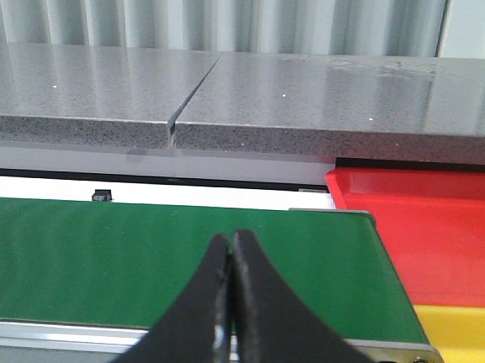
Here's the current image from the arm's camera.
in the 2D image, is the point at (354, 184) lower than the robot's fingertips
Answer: no
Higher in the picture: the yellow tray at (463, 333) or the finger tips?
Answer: the finger tips
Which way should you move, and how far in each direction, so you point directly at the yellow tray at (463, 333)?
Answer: 7.0 inches to the right; 6.9 inches down
